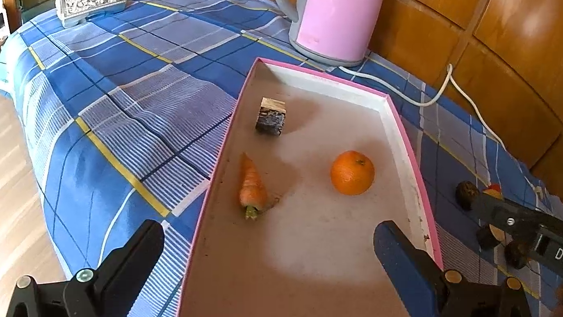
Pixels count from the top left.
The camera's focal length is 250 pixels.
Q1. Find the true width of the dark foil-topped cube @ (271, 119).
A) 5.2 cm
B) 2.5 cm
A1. B) 2.5 cm

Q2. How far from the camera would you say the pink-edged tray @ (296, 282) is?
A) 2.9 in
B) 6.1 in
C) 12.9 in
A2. B) 6.1 in

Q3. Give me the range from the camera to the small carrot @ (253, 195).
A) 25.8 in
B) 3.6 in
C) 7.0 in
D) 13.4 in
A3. C) 7.0 in

